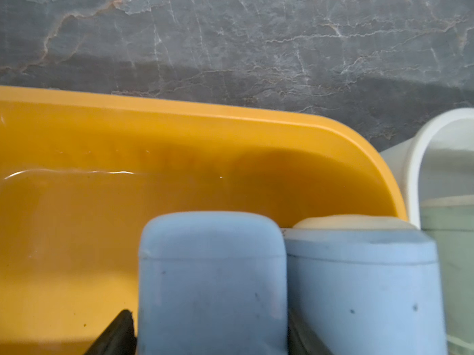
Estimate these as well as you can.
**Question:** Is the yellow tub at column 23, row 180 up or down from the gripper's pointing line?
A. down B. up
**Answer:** B.

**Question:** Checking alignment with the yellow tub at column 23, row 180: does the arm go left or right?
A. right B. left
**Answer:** B.

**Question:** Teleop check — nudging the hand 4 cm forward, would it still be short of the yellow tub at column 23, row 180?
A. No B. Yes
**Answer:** B.

